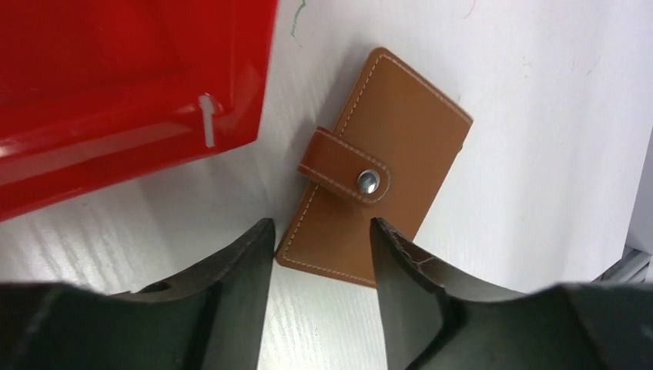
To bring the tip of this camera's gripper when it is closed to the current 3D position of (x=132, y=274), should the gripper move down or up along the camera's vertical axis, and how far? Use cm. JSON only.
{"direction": "down", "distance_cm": 1.8}

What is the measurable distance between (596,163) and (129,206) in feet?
1.181

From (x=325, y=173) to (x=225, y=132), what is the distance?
0.055m

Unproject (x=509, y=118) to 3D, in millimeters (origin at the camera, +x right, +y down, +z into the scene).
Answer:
(121, -45, 217)

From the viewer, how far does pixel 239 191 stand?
0.465 feet

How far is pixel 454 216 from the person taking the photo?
21.8 centimetres

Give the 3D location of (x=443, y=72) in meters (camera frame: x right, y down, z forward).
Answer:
(0.064, -0.061, 0.178)

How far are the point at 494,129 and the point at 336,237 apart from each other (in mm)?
133

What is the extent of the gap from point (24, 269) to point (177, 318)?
4.01 inches

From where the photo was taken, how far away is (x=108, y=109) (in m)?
0.079

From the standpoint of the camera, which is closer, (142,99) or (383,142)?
(142,99)

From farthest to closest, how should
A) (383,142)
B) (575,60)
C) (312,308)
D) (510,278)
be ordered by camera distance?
1. (510,278)
2. (575,60)
3. (312,308)
4. (383,142)

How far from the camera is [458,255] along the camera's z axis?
23.2cm

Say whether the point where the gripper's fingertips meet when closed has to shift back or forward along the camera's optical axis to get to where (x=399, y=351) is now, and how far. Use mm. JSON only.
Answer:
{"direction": "back", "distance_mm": 62}

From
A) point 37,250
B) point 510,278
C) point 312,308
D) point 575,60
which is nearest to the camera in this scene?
point 37,250

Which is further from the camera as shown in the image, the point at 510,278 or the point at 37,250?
the point at 510,278

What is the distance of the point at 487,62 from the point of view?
0.193 m

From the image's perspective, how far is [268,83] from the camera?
0.135 meters

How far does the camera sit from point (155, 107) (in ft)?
0.267

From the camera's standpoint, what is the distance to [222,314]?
69mm

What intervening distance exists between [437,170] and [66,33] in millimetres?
158

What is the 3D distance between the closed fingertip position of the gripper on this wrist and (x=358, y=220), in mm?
20

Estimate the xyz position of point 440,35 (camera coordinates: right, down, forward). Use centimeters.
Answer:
(5.9, -7.8, 17.1)

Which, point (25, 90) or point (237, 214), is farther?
point (237, 214)

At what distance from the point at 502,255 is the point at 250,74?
25.5 cm

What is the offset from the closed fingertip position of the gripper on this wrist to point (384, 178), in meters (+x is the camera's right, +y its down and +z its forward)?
(0.029, -0.020, 0.003)

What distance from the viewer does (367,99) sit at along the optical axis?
0.145 metres
